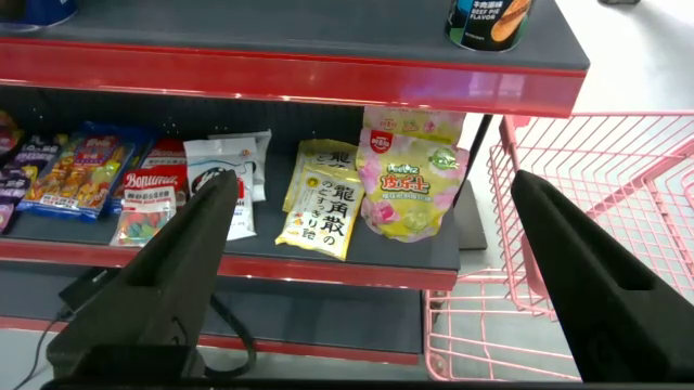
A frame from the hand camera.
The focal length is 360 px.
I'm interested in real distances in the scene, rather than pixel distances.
1. Length of the straight line joining the spot at (120, 68) and the spot at (446, 50)? No need to be exact.
Approx. 11 inches
2. Would the spot at (374, 312) be more than 50 inches from the camera in this shot? True or false?
False
3. Could you figure out which of the spot at (182, 99) and the spot at (241, 326) is farther away?
The spot at (241, 326)
4. Which has the larger depth value, the spot at (543, 355) or the spot at (120, 68)?
The spot at (543, 355)
5. How far back from the lens is the spot at (292, 213)? No need to be exact.
Approx. 26 inches
6. What's the straight distance from the spot at (182, 99) over to the spot at (241, 326)? No need to be exact.
Approx. 24 inches
